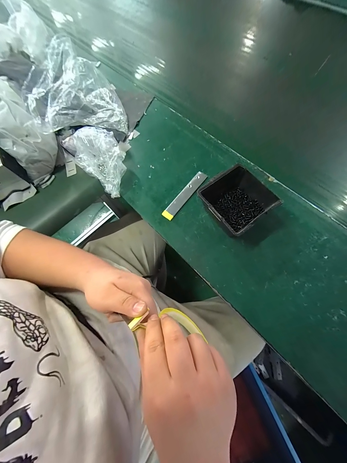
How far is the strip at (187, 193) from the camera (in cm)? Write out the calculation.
Endpoints: (203, 173), (165, 217)
Actual span ~ 13.8 cm
Span in pixels = sqrt((203 - 165)**2 + (217 - 173)**2) = 58 px
Focal length ~ 170 px
Depth = focal length * actual span / span in pixels = 170 * 13.8 / 58 = 40.4 cm
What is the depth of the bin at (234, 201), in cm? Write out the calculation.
Endpoints: (213, 218), (259, 180)
Actual span ~ 12.3 cm
Span in pixels = sqrt((259 - 213)**2 + (218 - 180)**2) = 60 px
Depth = focal length * actual span / span in pixels = 170 * 12.3 / 60 = 34.9 cm
